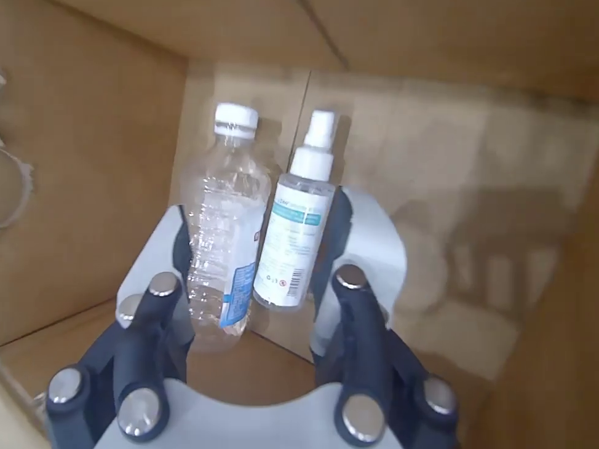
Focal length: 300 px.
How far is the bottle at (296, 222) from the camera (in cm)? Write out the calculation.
Physical size ≈ 13.8 cm
Edge pixels: (272, 309), (327, 111)
Size in the image = √((327 − 272)² + (309 − 111)²) = 205 px
Depth = focal length × physical size ÷ size in the image = 300 × 13.8 ÷ 205 = 20.2 cm
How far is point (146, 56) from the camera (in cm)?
21.9
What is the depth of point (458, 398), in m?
0.179
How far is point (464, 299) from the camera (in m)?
0.174
